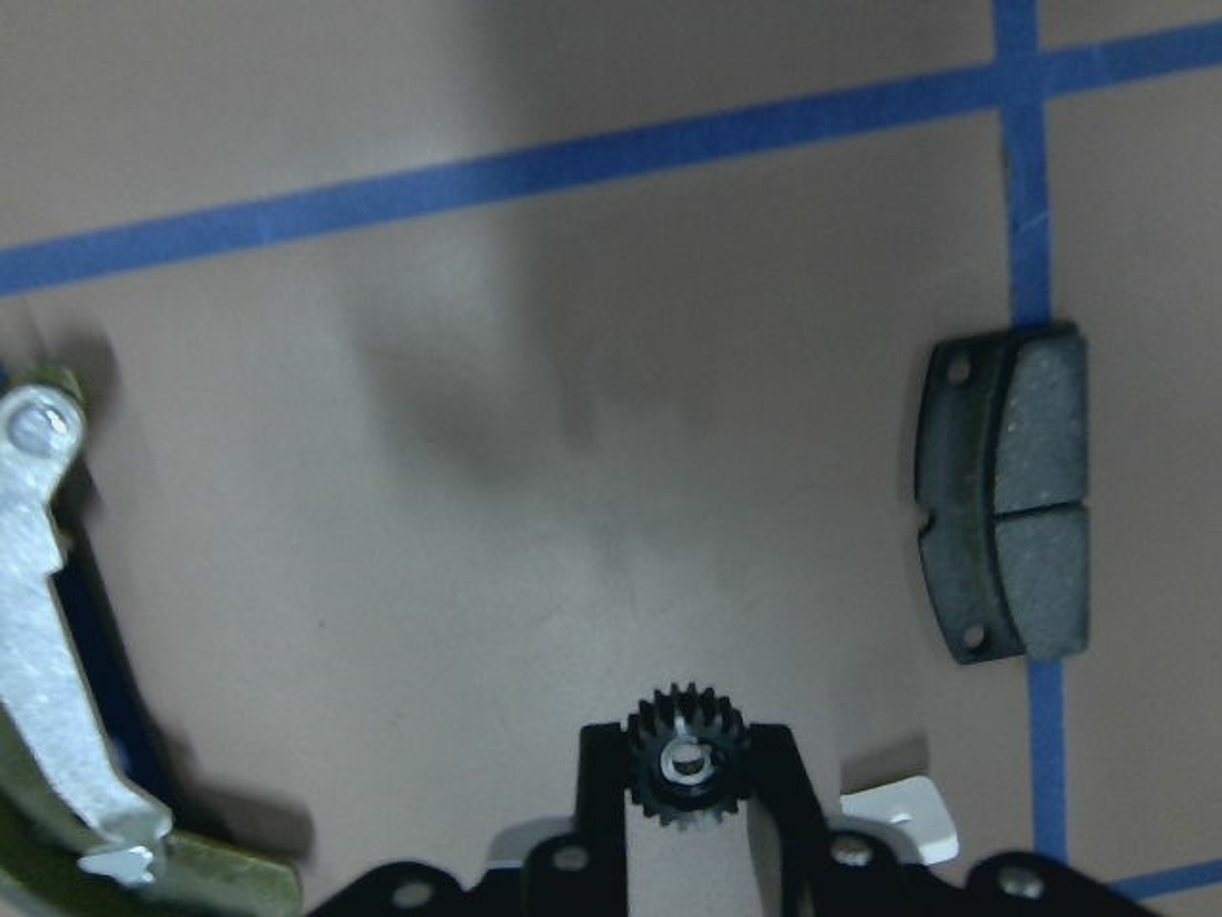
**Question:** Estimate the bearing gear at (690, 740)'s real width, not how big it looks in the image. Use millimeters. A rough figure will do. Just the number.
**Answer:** 19

